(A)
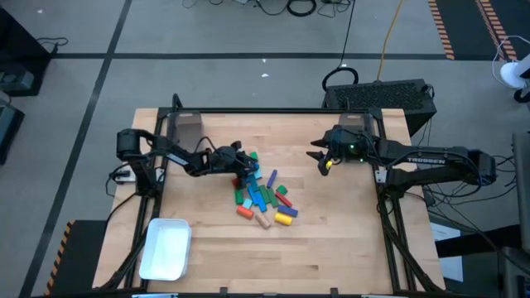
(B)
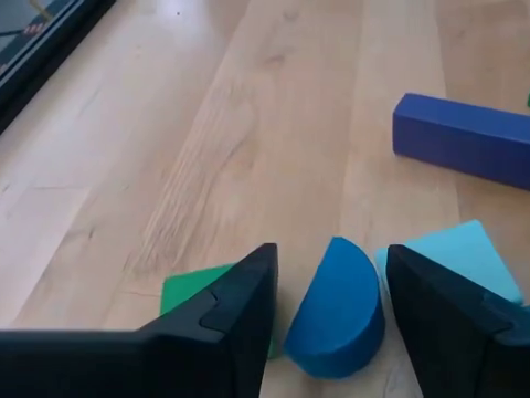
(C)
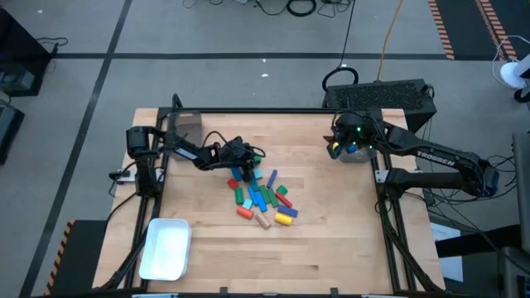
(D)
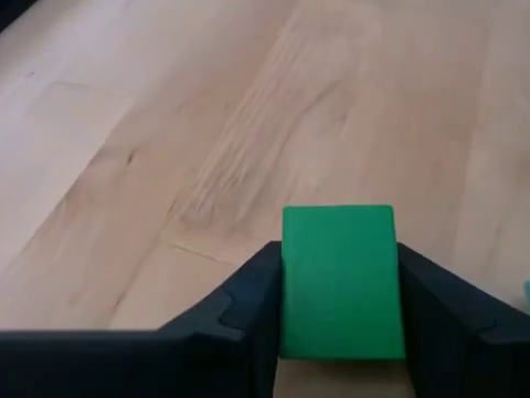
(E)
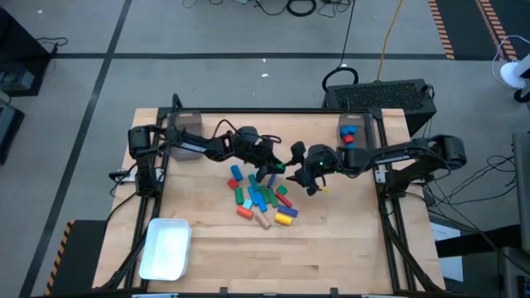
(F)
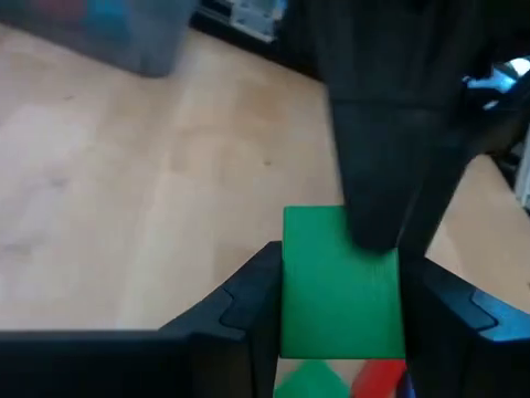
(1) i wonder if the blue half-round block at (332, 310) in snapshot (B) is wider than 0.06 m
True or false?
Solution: false
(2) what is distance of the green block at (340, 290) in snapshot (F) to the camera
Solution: about 0.085 m
